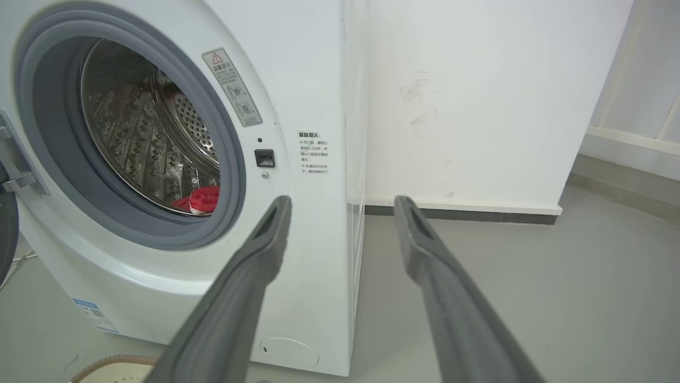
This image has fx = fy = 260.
Is it the case that point (64, 94) is closer to the camera than point (118, 163)?
A) Yes B) No
=> A
Which is closer to where the photo was taken from, point (402, 27) or point (275, 310)?
A) point (402, 27) B) point (275, 310)
=> B
Along the viewing direction, how far away is the clothes seen at (204, 199)?
A) 0.31 metres B) 0.50 metres
=> B
